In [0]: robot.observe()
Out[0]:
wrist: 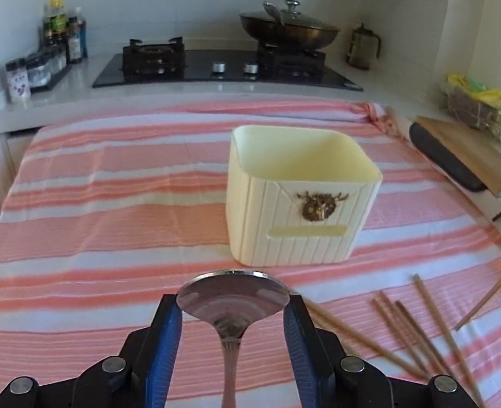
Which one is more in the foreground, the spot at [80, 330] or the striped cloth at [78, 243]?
spot at [80, 330]

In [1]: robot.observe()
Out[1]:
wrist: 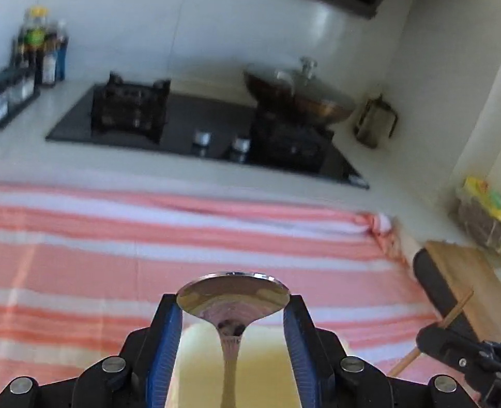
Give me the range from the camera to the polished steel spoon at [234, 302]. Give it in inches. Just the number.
4.5

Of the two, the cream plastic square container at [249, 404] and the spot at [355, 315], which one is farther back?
spot at [355, 315]

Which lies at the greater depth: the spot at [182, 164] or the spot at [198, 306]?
spot at [182, 164]

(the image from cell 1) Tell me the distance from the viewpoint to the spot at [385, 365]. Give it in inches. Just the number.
15.9

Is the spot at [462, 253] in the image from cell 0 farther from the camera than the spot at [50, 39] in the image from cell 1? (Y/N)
N

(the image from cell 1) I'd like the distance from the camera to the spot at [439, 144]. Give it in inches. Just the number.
33.0

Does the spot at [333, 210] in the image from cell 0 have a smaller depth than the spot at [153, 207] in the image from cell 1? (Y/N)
Y

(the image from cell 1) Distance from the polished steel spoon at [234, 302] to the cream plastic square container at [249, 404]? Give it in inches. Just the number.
8.5

